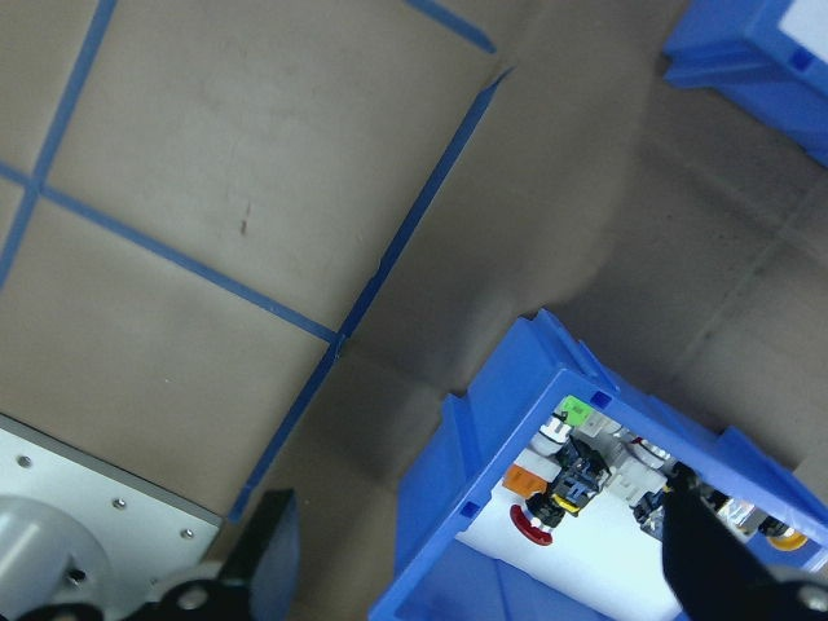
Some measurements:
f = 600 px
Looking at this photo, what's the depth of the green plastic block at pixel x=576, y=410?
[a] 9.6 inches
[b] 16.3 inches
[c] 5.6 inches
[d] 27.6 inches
b
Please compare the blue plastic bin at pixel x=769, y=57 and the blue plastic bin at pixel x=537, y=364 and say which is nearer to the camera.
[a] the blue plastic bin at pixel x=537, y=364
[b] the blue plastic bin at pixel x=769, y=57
b
